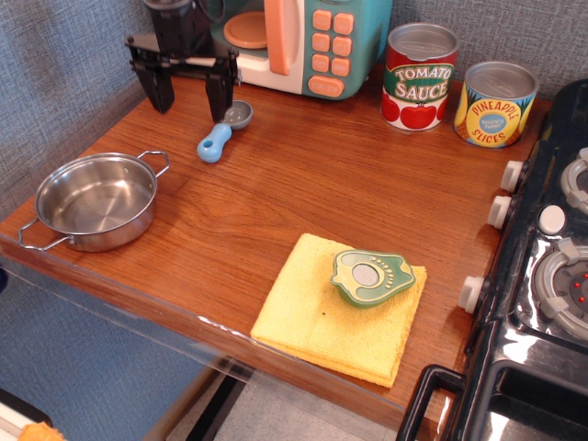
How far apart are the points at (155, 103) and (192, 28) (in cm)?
8.5
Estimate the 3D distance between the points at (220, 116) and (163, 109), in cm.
6.1
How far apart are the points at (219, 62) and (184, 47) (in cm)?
3.2
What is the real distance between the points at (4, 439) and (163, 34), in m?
0.32
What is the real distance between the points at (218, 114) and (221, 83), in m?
0.04
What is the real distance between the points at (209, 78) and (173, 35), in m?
0.04
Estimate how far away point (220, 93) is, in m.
0.47
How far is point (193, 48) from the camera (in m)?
0.46
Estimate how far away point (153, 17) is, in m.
0.44
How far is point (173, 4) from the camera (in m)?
0.43
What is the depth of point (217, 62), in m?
0.47
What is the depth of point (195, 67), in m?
0.48
